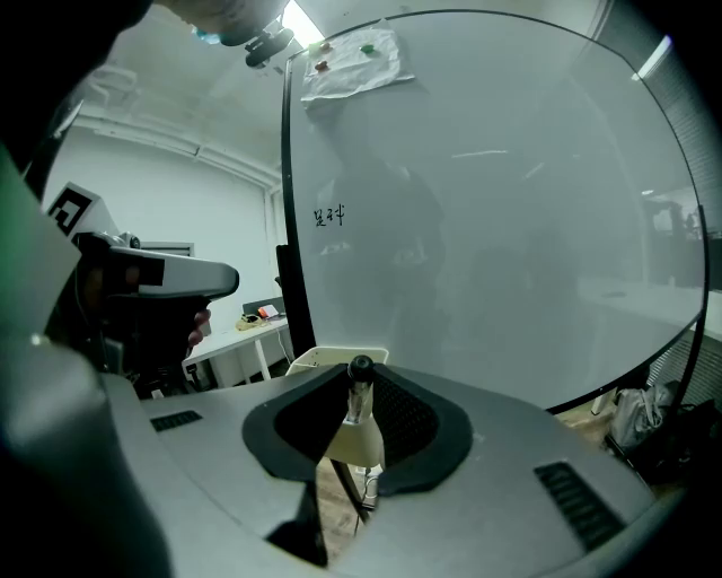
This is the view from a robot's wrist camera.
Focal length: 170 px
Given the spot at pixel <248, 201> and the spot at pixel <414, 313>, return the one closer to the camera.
The spot at pixel <414, 313>.
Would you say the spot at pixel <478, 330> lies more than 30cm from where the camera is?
No.
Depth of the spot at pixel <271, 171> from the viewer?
Approximately 214.3cm.
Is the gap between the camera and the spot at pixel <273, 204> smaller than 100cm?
No.
